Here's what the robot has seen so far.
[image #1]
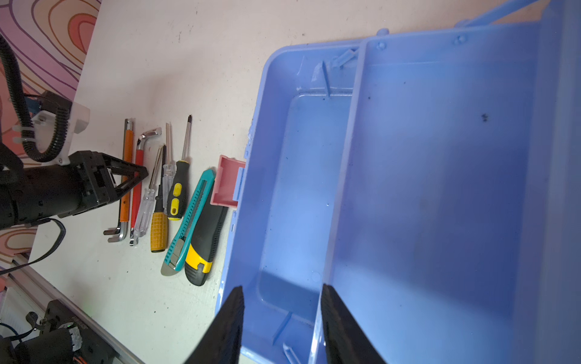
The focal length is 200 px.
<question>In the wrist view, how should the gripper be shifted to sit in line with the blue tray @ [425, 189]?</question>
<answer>0.103 m to the right / 0.019 m up</answer>
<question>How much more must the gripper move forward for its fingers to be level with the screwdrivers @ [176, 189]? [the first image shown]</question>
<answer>0.203 m</answer>
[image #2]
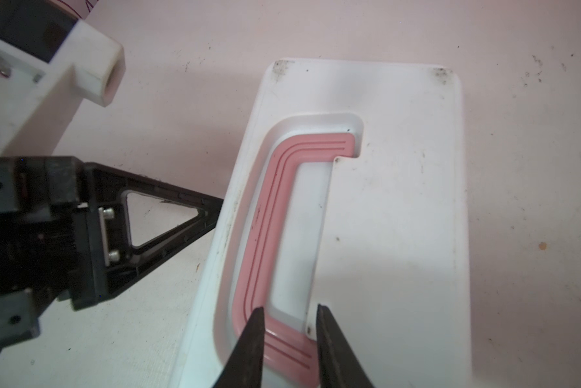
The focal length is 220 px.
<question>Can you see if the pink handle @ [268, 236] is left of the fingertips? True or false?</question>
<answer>true</answer>
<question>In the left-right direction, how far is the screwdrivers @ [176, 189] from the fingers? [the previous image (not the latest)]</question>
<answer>0.148 m to the left</answer>
